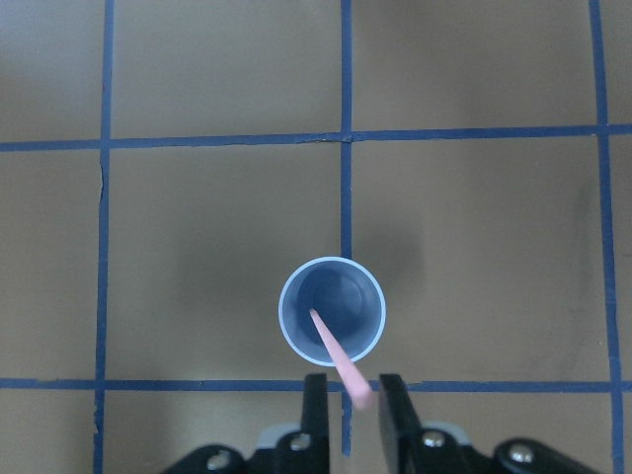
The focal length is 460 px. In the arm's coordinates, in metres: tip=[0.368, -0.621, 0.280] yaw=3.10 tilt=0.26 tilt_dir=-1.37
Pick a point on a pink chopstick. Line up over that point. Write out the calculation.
Pink chopstick: at (358, 389)
Going straight down, the gripper lands at: (352, 367)
Offset right in the picture: about 0.003 m
Offset up in the picture: about -0.009 m
Picture right, in the arm's axes = (cos(yaw), sin(yaw)) = (cos(3.10), sin(3.10)) = (-0.999, 0.042)
Picture up, in the arm's axes = (-sin(yaw), cos(yaw)) = (-0.042, -0.999)
Move = offset right * picture right + offset up * picture up = 0.003 * (-0.999, 0.042) + (-0.009) * (-0.042, -0.999) = (-0.003, 0.009) m
New position = tip + move = (0.368, -0.621) + (-0.003, 0.009) = (0.365, -0.612) m
Length of the move = sqrt((-0.003)^2 + 0.009^2) = 0.009 m
Lined up already (within 0.02 m)? 0.009 < 0.02, so yes
